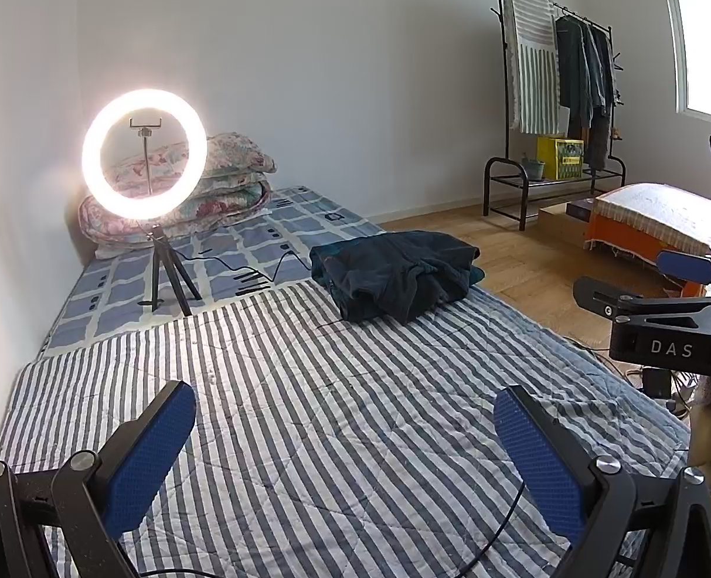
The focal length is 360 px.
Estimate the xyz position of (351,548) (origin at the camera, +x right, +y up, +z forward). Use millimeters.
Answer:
(-1, -251, 282)

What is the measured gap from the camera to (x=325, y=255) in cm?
69.9

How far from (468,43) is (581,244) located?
1398 millimetres

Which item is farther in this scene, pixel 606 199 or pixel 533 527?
pixel 606 199

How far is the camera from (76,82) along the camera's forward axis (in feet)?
3.388

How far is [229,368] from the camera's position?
532 millimetres

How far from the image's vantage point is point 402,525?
0.305 meters

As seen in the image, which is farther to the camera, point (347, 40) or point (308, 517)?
point (347, 40)

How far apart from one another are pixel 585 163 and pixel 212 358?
2.618 m

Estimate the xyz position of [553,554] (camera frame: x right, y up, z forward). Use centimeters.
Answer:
(19.7, -25.9, 24.1)

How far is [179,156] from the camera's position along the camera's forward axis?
41.85 inches

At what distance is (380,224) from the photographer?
2.091m

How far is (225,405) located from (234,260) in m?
0.574

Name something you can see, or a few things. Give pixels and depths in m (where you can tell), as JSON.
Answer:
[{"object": "dark navy garment", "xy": [396, 281], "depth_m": 0.603}, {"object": "tripod", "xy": [145, 156]}, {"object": "striped bed cover", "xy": [317, 441], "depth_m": 0.408}]

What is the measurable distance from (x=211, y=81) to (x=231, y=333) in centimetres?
136.8

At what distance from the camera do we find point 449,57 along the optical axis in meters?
1.795

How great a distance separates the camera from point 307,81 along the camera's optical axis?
1576mm
